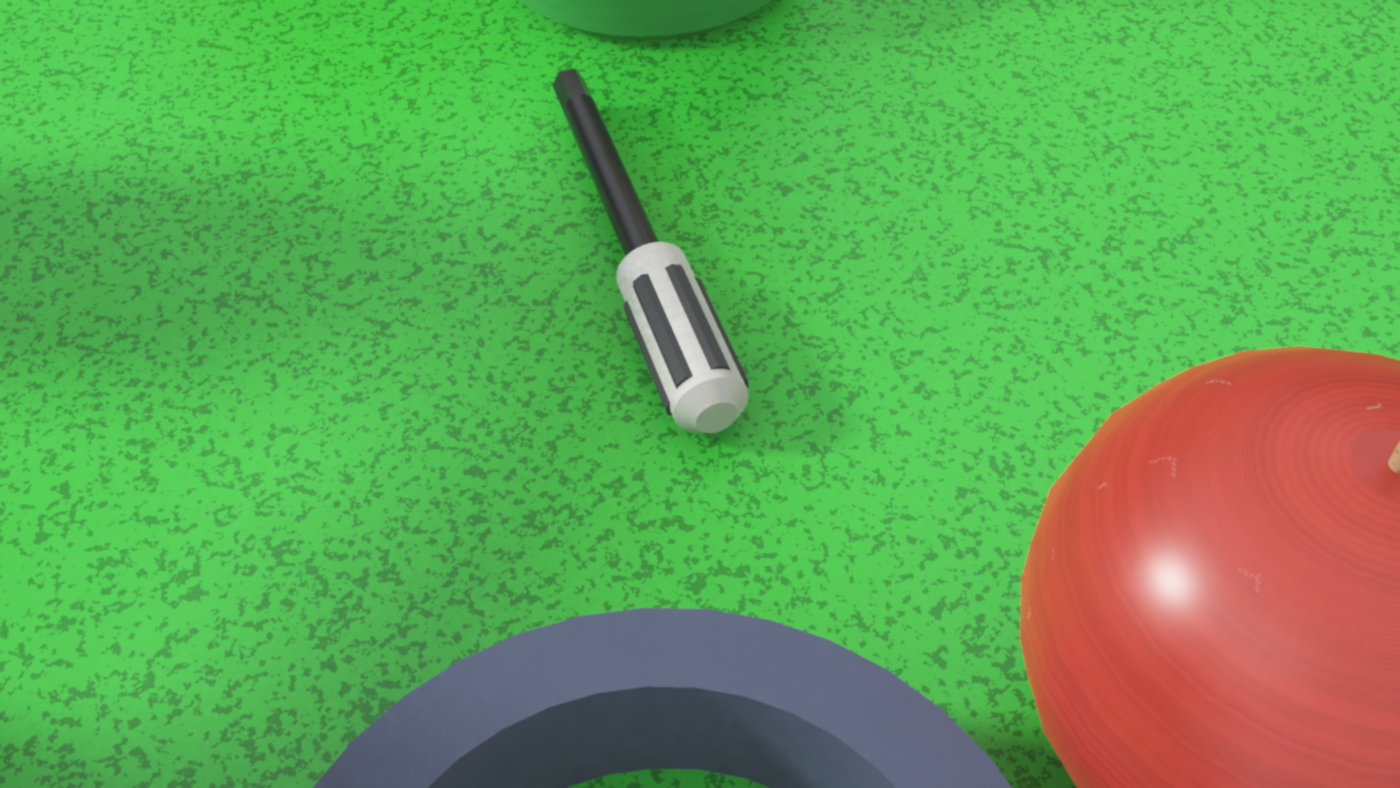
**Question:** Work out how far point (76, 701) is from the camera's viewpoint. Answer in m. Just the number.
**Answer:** 0.217

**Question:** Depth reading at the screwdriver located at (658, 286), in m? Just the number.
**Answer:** 0.254

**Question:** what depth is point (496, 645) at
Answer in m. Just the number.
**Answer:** 0.195

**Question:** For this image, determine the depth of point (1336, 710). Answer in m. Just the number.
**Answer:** 0.150

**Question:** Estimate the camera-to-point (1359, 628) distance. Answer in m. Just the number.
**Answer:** 0.150

